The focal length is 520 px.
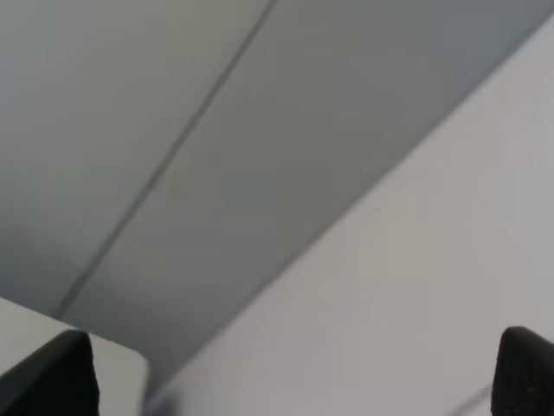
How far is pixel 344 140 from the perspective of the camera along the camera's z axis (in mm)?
664

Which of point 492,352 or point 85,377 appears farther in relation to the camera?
point 492,352

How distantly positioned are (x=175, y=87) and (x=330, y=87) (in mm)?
182

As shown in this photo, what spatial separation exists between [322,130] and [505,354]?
21.85 inches

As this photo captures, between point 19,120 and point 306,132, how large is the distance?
34.1cm

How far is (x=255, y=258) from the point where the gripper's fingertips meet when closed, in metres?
0.634

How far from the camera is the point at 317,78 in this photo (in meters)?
0.615

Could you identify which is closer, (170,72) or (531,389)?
(531,389)

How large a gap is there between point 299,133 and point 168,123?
0.161 m

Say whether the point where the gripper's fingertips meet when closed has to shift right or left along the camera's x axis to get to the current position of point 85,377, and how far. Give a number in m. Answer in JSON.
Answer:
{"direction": "left", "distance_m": 0.045}

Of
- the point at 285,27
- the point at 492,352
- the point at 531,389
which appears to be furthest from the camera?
the point at 285,27

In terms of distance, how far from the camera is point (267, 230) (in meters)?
0.726

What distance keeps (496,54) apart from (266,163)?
0.302 metres

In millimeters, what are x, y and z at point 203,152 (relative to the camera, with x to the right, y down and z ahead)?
(-89, -75, 654)

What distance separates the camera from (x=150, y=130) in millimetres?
631

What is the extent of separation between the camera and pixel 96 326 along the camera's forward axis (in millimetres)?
805

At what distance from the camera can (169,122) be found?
0.628 meters

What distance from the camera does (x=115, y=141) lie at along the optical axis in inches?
25.03

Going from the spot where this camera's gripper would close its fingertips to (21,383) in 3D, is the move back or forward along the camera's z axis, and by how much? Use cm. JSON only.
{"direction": "back", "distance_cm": 2.8}

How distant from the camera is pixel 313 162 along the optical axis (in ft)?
2.216

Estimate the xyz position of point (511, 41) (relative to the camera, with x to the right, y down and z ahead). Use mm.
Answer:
(274, -197, 611)

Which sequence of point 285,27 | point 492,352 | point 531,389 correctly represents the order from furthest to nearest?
1. point 285,27
2. point 492,352
3. point 531,389

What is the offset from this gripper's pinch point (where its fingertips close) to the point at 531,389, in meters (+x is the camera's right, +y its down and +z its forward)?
(0.045, 0.004, -0.017)

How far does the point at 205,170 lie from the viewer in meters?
0.668

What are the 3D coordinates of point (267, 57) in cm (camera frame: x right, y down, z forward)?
(-0.8, -17.5, 59.5)

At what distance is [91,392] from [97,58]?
1.749 feet
